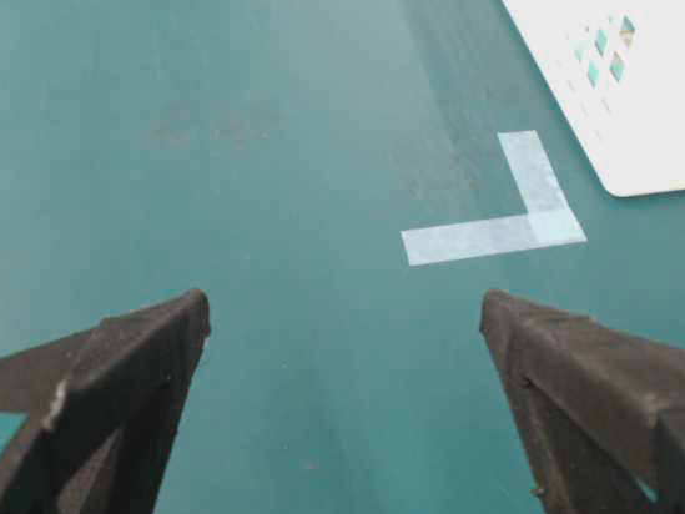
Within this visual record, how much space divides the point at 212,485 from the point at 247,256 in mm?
94

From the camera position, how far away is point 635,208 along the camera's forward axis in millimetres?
338

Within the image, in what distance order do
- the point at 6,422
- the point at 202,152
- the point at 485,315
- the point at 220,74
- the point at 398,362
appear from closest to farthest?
the point at 6,422
the point at 485,315
the point at 398,362
the point at 202,152
the point at 220,74

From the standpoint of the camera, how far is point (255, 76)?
380 millimetres

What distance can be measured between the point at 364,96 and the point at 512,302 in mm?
249

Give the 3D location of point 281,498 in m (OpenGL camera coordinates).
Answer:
(-0.019, -0.075, -0.249)

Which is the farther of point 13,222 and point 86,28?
point 86,28

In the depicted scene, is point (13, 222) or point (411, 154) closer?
point (13, 222)

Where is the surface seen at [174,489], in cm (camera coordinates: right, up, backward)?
(-5.2, -7.2, -24.8)

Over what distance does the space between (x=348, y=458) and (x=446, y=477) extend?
31 millimetres

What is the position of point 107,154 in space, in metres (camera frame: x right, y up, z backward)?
(-0.099, 0.043, -0.342)

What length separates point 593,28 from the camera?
326mm

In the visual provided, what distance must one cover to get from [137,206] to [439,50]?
0.560ft

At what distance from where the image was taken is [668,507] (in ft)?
0.289

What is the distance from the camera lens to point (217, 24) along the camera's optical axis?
405 millimetres

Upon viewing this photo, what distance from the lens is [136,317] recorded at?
0.129 metres

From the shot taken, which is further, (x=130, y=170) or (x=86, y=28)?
(x=86, y=28)

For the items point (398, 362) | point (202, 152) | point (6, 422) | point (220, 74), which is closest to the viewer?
point (6, 422)

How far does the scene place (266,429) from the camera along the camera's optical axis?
264 mm

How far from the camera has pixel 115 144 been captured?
0.346 metres

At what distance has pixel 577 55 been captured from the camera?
34.8cm

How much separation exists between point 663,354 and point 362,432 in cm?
16.6
